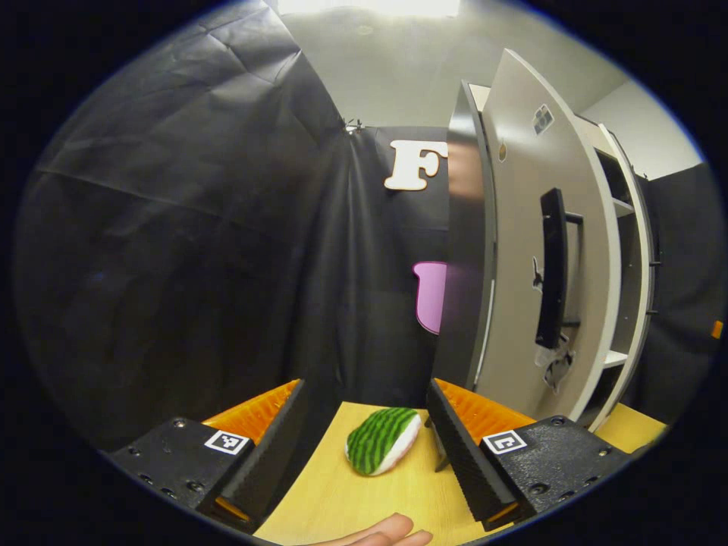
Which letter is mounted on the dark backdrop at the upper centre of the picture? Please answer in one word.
F
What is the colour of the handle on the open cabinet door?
The handle is black.
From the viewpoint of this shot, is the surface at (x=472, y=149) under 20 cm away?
no
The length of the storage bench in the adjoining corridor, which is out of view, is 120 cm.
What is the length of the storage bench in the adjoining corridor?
It is 120 cm.
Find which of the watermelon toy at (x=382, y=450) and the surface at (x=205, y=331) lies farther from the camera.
the watermelon toy at (x=382, y=450)
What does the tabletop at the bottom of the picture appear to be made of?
The tabletop appears to be made of wood or a wood-effect laminate.
